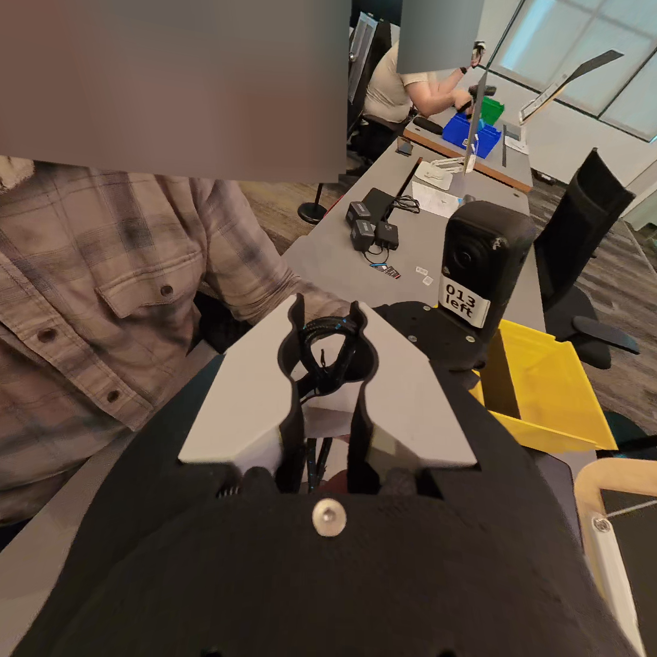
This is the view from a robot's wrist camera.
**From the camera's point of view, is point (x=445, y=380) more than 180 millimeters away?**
No.

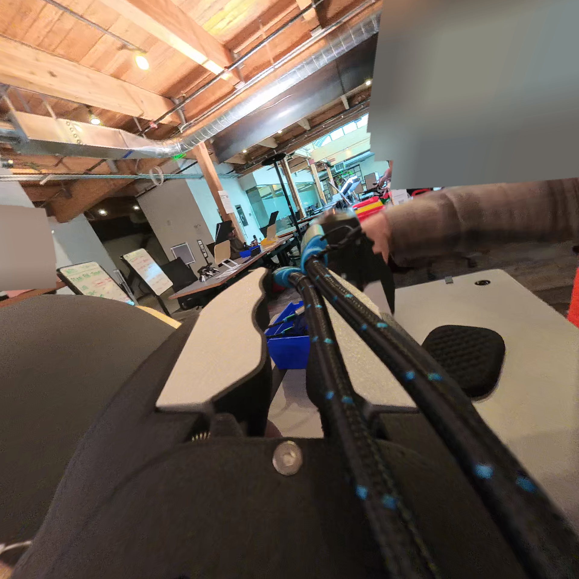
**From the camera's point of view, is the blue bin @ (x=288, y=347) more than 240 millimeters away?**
Yes.

